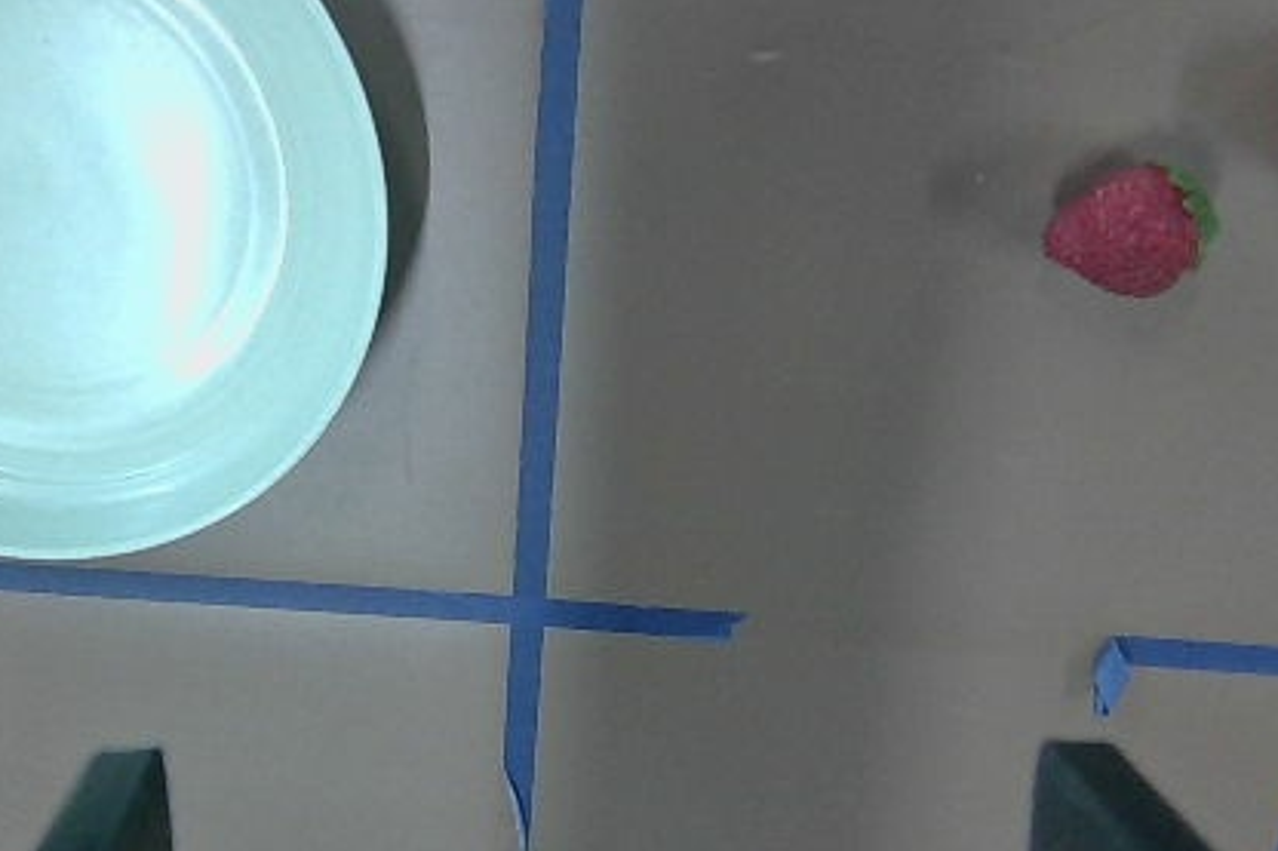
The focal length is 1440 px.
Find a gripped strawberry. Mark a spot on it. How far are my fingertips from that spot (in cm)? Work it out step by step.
Where the fingertips would meet: at (597, 780), depth ≈ 15.9 cm
Gripped strawberry: at (1135, 235), depth ≈ 33.5 cm
Ahead = object depth - fingertip depth = 33.5 - 15.9 = 17.6 cm
Right of the fingertips ≈ 13.8 cm
Down from the fingertips ≈ -8.5 cm
Total distance = √(ahead² + right² + down²) = √(17.6² + 13.8² + (-8.5)²) = 23.9 cm
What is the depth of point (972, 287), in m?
0.371
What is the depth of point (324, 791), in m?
0.453
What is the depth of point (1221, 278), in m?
0.366
